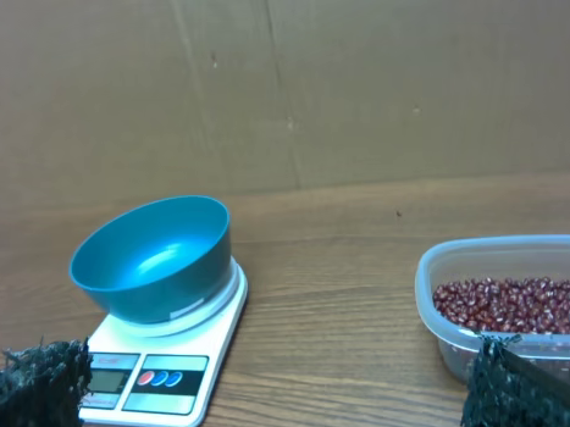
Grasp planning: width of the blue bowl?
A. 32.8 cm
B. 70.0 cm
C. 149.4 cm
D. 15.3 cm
D
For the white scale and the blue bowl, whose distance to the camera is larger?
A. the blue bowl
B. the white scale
A
